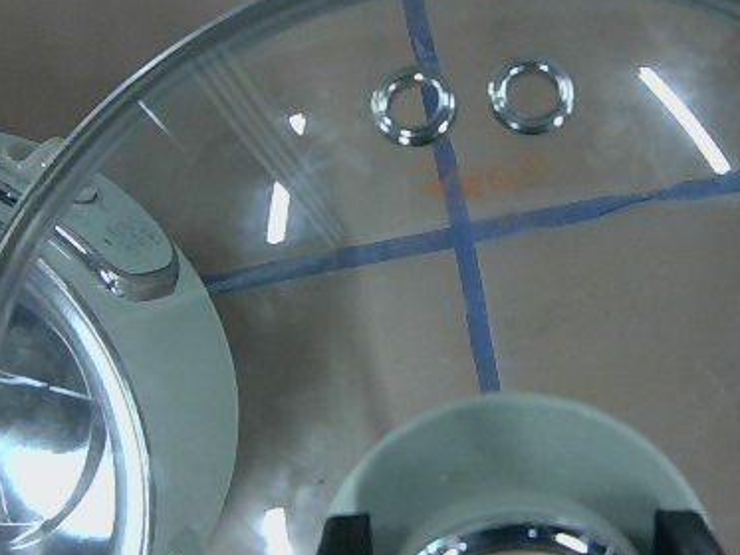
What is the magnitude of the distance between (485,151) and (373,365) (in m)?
0.119

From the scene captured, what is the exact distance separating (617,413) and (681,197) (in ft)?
0.363

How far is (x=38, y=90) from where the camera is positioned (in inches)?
18.01

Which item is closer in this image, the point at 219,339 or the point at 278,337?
the point at 219,339

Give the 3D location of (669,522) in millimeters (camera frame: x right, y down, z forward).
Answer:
(47, 39, 144)

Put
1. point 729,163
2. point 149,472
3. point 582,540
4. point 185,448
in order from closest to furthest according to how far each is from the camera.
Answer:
point 582,540
point 149,472
point 185,448
point 729,163

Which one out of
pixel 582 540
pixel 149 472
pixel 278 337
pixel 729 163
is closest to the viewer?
pixel 582 540

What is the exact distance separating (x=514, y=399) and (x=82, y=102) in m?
0.351

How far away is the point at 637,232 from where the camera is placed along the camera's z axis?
43.8 centimetres

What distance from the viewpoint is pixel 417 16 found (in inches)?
16.49

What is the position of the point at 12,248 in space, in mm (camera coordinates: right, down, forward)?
(-79, -7, 213)

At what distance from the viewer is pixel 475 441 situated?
161mm

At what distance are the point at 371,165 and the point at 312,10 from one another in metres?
0.235

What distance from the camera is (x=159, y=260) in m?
0.383

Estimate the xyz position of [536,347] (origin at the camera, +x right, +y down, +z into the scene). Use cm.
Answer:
(8.2, 3.5, 45.1)

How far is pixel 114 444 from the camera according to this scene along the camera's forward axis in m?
0.349

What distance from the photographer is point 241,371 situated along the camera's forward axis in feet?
1.528

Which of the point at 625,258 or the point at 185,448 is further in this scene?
the point at 625,258

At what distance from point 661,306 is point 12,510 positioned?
1.049ft

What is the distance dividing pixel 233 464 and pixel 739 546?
25.2 centimetres

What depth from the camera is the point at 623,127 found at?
42.8 cm

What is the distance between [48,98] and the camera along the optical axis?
458 millimetres
